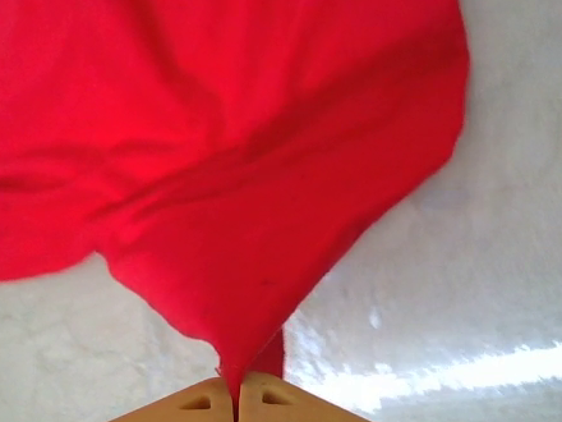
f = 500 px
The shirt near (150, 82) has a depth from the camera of 26.2 cm.
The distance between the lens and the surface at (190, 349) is 28.6 cm.
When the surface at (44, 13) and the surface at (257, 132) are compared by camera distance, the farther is the surface at (44, 13).
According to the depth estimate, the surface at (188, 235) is 25.7 cm from the camera.
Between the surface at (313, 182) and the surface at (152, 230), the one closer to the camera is the surface at (313, 182).
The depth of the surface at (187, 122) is 25.8 cm.
